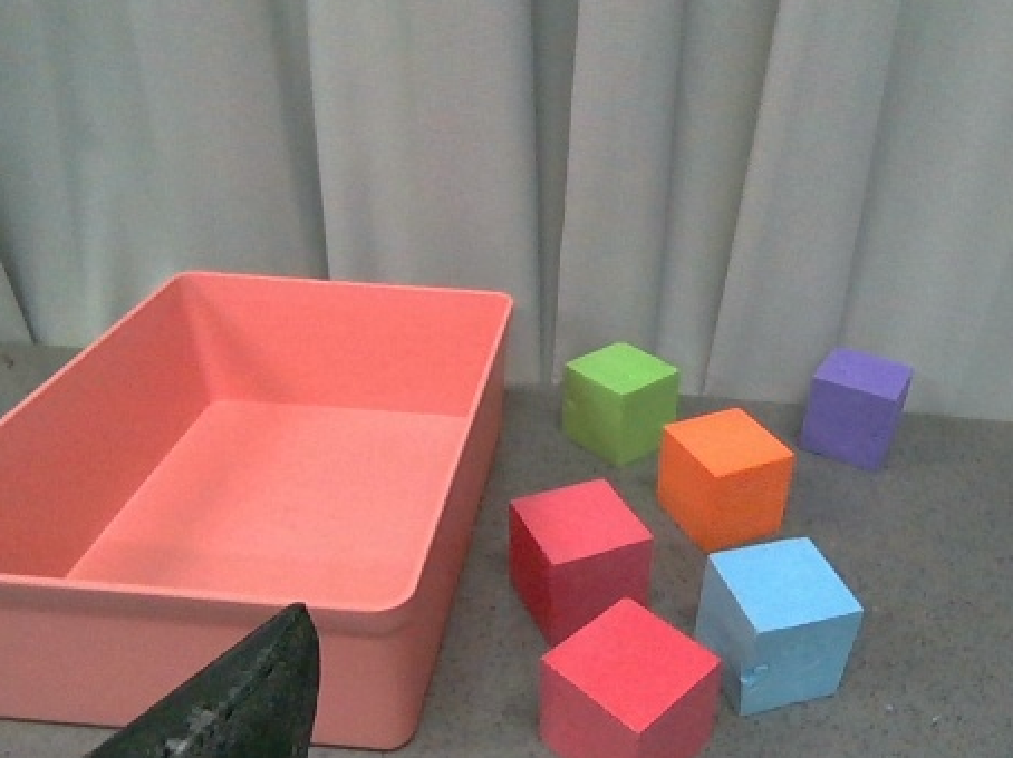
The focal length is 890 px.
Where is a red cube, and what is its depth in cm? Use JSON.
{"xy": [581, 547], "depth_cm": 46.4}
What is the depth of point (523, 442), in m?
0.66
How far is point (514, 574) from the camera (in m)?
0.51
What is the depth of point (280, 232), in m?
0.69
